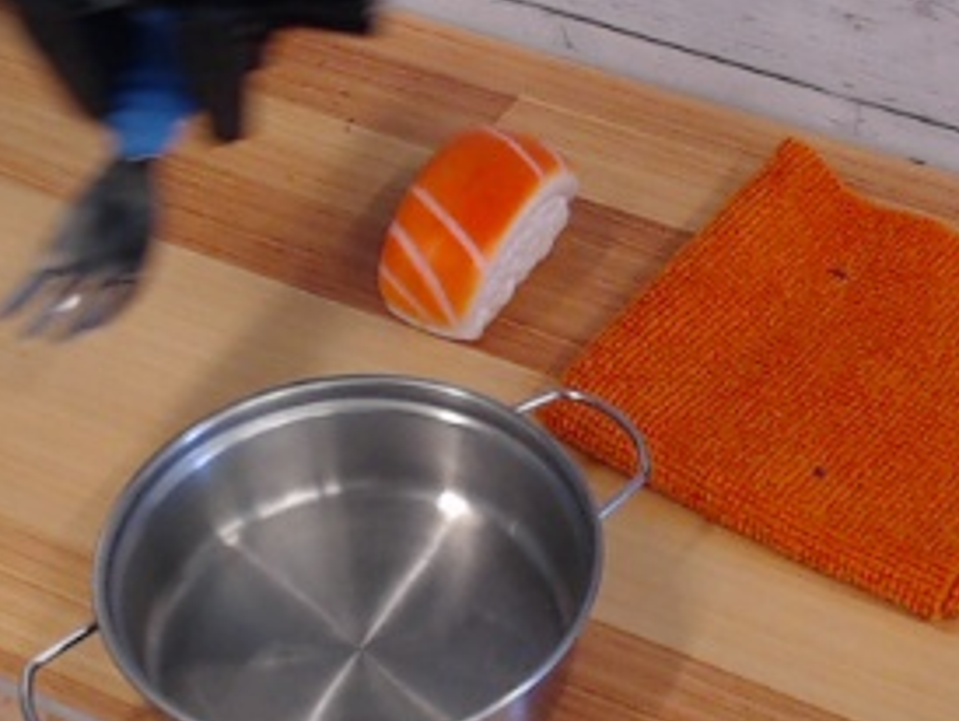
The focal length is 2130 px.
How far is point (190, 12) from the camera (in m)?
0.442
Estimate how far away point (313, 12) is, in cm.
45.0
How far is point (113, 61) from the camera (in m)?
0.490
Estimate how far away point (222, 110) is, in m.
0.472
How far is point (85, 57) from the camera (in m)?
0.468
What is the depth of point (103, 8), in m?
0.476
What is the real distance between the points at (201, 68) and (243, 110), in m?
0.019
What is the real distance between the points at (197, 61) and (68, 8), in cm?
2.9
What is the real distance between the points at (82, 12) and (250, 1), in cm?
4.2
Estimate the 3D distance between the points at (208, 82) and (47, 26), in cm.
3.5
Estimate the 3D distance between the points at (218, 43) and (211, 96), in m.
0.021
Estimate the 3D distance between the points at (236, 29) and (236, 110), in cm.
3.1
